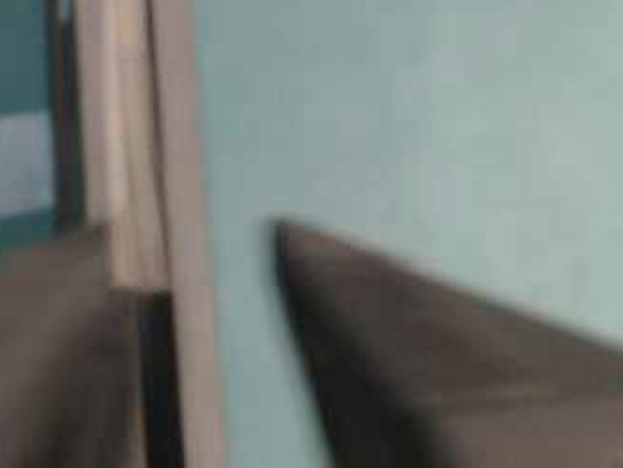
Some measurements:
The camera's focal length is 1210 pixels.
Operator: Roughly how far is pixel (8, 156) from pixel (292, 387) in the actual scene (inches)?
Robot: Approx. 2.6 in.
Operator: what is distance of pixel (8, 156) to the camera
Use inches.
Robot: Approx. 8.2 in.
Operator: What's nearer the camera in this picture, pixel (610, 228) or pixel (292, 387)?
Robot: Pixel (292, 387).
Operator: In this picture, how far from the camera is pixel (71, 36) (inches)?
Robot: Approx. 7.3 in.
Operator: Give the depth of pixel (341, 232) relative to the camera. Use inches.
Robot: Approx. 9.2 in.
